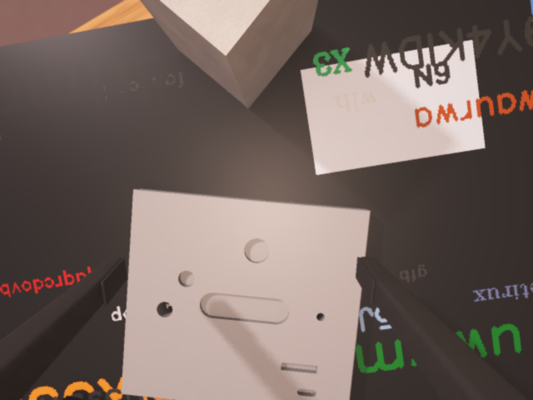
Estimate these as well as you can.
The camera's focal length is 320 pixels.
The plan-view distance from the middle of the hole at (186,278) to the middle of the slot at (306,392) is 3.8 in.
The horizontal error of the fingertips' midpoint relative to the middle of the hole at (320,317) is 2.2 in.
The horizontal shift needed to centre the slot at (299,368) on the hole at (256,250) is 2.9 in.
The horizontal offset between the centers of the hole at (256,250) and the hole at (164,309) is 2.5 in.
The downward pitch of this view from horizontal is 86°.
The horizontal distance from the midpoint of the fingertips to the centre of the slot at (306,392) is 3.5 in.
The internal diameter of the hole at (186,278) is 0.4 in.
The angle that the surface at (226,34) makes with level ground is 0°.
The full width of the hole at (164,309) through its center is 0.4 in.
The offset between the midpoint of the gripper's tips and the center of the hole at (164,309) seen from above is 2.4 in.
